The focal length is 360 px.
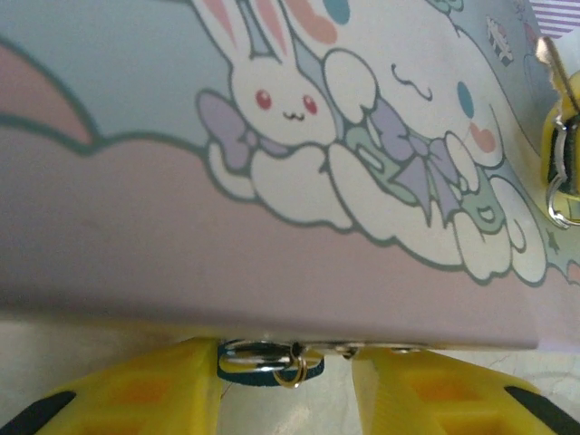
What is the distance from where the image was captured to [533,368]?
8.20 inches

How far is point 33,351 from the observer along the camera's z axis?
0.253 feet

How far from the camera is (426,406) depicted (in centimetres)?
5.8

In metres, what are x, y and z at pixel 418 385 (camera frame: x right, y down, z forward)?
(0.026, 0.033, 0.069)

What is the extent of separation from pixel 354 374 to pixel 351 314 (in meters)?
0.04

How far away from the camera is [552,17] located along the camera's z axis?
1.638 ft

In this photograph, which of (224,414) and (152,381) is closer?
(152,381)

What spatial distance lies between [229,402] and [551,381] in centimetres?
22.1

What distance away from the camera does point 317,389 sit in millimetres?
117

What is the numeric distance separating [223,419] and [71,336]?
0.148 feet

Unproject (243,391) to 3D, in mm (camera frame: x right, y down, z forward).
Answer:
(-12, 50, 102)

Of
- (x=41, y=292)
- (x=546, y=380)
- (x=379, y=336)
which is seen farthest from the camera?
(x=546, y=380)

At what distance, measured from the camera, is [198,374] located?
7.0cm

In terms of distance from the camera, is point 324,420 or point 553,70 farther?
point 324,420

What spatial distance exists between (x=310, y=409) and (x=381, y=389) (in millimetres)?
54

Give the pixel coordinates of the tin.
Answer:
(135, 227)

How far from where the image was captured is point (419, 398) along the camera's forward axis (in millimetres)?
60

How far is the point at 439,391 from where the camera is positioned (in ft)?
0.23
